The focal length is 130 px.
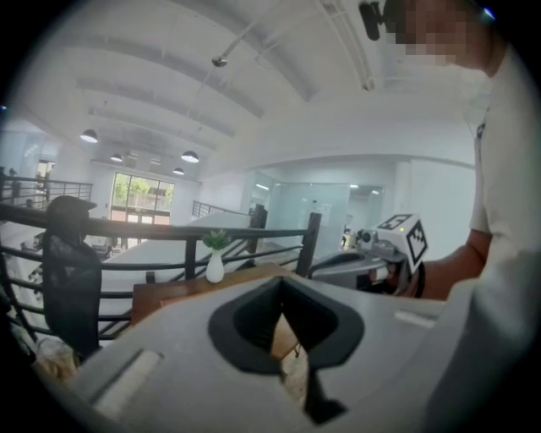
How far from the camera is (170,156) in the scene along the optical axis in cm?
495.2

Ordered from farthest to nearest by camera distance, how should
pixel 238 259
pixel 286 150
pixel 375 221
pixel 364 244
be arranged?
pixel 375 221
pixel 286 150
pixel 238 259
pixel 364 244

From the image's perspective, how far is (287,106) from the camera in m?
2.603

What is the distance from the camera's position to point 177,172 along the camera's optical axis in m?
4.962

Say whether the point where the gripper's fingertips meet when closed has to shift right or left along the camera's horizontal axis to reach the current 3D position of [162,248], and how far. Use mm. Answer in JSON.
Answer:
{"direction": "left", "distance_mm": 1808}

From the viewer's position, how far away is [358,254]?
18.2cm

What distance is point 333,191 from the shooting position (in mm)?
3845

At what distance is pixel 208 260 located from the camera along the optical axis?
0.777 m

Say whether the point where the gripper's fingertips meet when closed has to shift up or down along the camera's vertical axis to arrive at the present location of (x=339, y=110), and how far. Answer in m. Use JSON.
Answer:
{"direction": "up", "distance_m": 1.901}

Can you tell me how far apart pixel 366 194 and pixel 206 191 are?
22.459ft

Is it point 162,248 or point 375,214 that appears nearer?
point 162,248

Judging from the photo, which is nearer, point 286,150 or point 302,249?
point 302,249

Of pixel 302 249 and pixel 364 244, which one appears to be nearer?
pixel 364 244

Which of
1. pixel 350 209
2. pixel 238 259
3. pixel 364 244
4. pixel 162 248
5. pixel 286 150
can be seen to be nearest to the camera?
pixel 364 244

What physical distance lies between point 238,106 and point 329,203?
391.0 cm

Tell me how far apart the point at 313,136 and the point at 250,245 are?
8.842ft

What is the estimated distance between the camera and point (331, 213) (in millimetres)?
3810

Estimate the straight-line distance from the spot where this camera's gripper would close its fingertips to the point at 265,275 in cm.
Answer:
88.6

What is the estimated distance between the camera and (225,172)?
4186 millimetres

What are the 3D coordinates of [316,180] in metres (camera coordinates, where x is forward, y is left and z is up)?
(4.141, -1.336, 1.146)

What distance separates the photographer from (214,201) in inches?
197.63

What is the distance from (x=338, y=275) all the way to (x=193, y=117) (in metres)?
5.028

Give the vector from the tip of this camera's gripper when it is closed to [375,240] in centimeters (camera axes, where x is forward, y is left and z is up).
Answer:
(6.5, -15.2, 1.1)

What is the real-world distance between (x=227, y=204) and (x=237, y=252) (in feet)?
6.848

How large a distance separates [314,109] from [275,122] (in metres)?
1.098

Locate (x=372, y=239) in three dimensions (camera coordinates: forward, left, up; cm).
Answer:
(17.7, -15.5, -4.1)

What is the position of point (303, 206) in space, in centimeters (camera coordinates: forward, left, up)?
(450.4, -93.0, 27.1)
